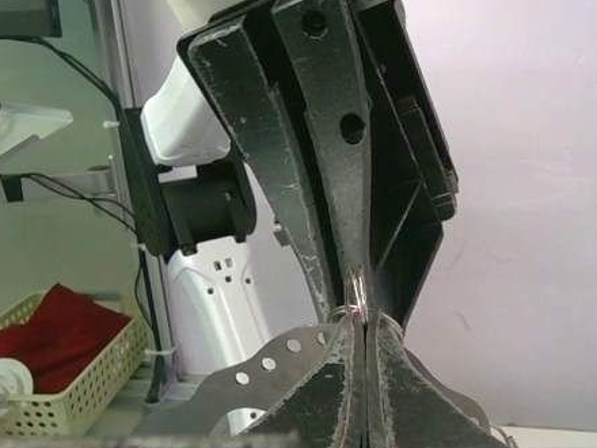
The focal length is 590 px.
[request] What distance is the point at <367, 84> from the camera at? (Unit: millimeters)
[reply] 194
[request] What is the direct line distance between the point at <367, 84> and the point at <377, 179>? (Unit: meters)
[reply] 0.033
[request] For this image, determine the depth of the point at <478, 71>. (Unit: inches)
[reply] 25.4
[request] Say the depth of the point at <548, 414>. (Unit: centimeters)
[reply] 76.2
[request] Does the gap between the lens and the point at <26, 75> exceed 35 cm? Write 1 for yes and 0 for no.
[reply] 1
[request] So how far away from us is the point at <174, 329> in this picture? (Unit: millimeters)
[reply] 847
